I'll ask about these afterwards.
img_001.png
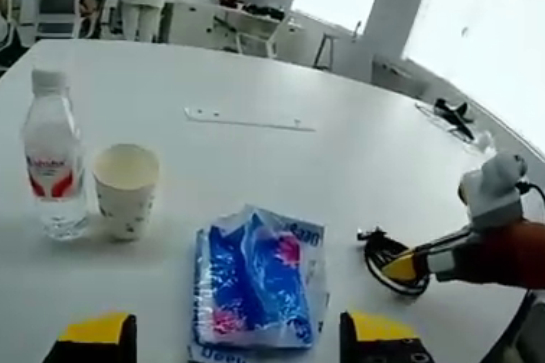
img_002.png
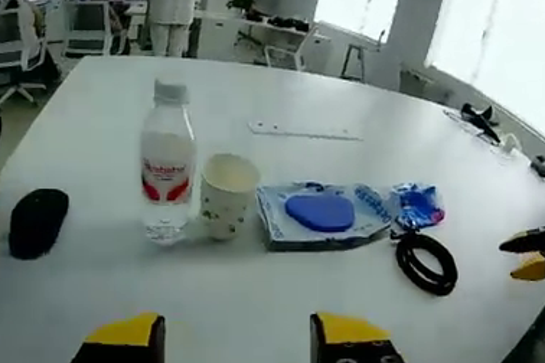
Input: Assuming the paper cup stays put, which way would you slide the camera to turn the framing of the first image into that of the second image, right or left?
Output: left
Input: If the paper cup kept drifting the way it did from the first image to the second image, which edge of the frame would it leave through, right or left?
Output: right
